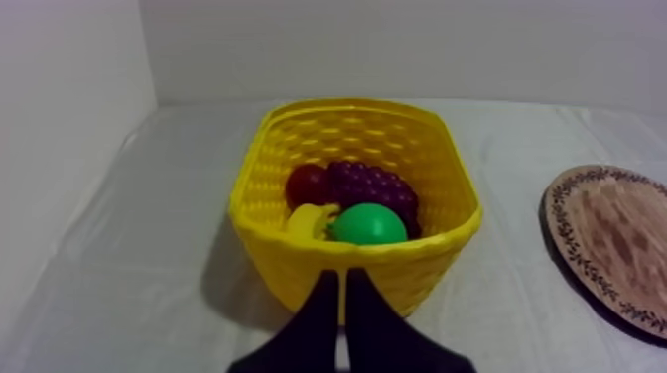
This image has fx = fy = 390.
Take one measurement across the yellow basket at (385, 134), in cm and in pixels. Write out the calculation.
True span ≈ 18.4 cm
Edge pixels: (233, 222), (476, 193)
Span in pixels = √((476 − 233)² + (222 − 193)²) = 245 px
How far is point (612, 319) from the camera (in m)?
0.27
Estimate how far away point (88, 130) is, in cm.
47.4
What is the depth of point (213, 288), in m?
0.34
